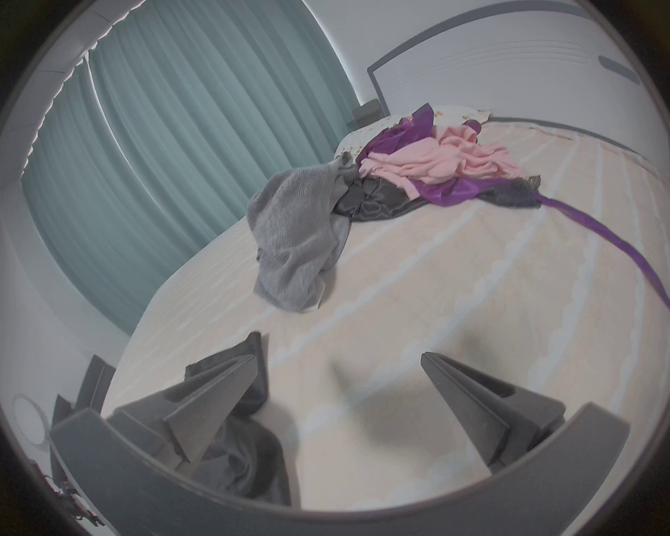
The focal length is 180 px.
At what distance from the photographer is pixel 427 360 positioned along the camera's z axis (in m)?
0.08

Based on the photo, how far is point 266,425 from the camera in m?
0.12

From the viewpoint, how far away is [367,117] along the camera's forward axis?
104.5 cm

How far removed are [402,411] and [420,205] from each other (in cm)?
26.2

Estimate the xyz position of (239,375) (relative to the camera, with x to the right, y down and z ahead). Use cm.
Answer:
(-4.5, 5.0, 7.1)

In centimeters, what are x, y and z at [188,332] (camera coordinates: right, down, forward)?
(-30.3, 13.2, 30.0)

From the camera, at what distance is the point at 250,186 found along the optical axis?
1.18 meters

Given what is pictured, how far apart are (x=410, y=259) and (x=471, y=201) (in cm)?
13.9

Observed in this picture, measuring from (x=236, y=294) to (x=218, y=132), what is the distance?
1.29 m

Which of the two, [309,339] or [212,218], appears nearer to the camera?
[309,339]

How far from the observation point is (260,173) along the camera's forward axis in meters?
1.16

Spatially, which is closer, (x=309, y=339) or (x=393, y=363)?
(x=393, y=363)

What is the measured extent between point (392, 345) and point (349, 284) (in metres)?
0.09

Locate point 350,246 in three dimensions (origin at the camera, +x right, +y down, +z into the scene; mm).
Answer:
(24, -31, 260)

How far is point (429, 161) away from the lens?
22.3 cm

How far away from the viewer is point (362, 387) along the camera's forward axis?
120 mm

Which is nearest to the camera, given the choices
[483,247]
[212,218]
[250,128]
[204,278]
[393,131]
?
[483,247]

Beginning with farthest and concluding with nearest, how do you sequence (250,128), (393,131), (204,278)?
(250,128), (204,278), (393,131)

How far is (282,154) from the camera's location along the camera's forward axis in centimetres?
114.3

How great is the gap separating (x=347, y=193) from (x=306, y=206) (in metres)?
0.10

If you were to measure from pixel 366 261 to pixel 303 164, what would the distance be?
131.1cm

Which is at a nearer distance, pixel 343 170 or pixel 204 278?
pixel 343 170

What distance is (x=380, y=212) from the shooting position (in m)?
0.27
